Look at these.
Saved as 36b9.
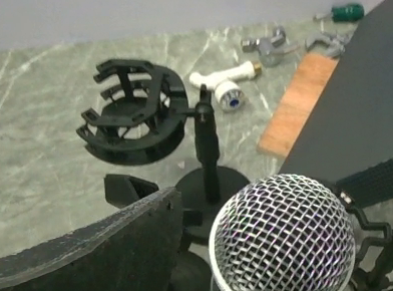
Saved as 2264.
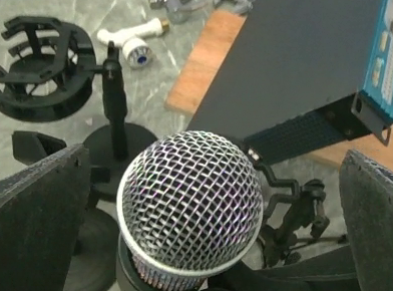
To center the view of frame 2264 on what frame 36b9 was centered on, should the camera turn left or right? Left.
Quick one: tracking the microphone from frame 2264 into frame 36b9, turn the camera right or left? Right.
